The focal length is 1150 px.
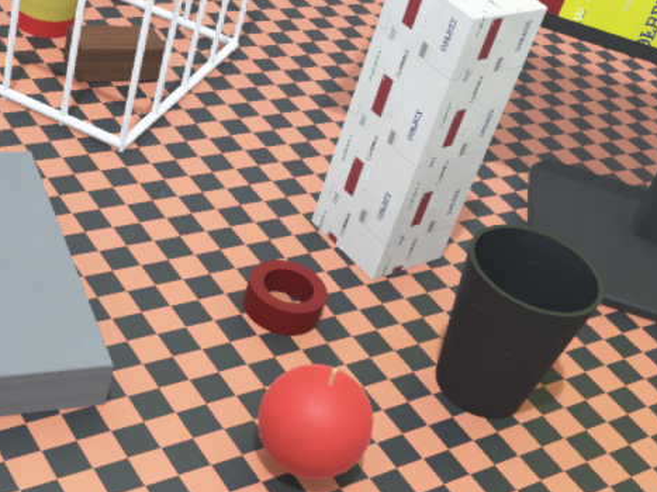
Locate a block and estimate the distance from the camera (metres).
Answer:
[114, 54], 0.857 metres

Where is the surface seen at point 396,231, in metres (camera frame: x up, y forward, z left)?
(0.010, 0.745, -0.044)

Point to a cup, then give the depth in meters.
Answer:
[505, 329], 0.638 meters

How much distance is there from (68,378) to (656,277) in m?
0.457

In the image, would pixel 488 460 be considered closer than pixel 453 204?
Yes

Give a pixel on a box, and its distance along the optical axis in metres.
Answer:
(424, 111), 0.697 metres

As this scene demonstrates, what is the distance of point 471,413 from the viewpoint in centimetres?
68.8

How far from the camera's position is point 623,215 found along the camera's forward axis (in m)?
0.905

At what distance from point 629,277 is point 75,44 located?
42.4 cm

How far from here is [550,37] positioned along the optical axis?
46.09 inches

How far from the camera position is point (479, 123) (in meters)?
0.727

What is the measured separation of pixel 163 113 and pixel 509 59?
27.6 cm

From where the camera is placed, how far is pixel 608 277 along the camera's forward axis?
829 millimetres

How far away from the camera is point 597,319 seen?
31.55 inches

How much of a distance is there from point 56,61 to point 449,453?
438mm

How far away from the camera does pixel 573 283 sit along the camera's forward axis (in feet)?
2.239

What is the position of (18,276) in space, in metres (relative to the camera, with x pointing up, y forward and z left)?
(-0.017, 0.627, 0.170)

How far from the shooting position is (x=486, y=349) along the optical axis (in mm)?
653
